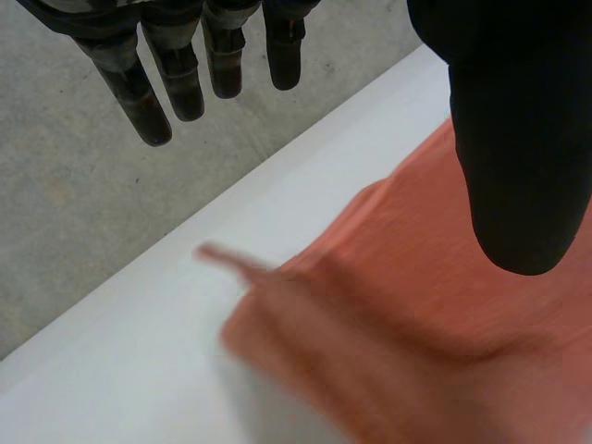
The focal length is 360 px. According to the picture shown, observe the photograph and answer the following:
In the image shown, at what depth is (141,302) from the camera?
0.427 metres

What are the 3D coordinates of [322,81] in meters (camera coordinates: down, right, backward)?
(-0.283, 0.050, -0.714)

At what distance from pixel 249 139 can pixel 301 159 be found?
0.151m

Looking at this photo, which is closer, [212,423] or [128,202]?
[212,423]

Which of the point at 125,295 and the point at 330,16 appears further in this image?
the point at 330,16

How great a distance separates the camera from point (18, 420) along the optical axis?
0.352 meters

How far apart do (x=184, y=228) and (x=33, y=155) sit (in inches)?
9.26

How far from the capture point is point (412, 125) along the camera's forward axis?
0.443m

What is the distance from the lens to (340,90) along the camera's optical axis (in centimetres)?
73.7

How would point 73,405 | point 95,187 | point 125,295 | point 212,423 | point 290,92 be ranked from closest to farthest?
point 212,423 < point 73,405 < point 125,295 < point 95,187 < point 290,92

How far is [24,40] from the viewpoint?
1.623 feet

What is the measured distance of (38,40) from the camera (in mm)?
502

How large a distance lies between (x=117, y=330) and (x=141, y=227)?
242 millimetres

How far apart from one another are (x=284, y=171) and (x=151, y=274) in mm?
240

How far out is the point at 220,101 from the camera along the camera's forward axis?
0.629 m

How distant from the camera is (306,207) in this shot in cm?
39.9

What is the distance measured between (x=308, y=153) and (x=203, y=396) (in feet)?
1.323

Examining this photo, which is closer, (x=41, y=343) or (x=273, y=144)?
(x=41, y=343)

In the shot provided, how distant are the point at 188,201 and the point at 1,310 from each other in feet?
1.035

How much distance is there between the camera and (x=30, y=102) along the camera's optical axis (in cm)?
50.8

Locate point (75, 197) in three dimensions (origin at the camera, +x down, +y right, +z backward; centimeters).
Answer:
(-4.2, -34.0, -55.3)

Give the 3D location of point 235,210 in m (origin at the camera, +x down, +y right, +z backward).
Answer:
(-0.021, -0.089, -0.524)

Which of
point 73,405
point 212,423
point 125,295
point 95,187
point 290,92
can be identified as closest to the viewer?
point 212,423
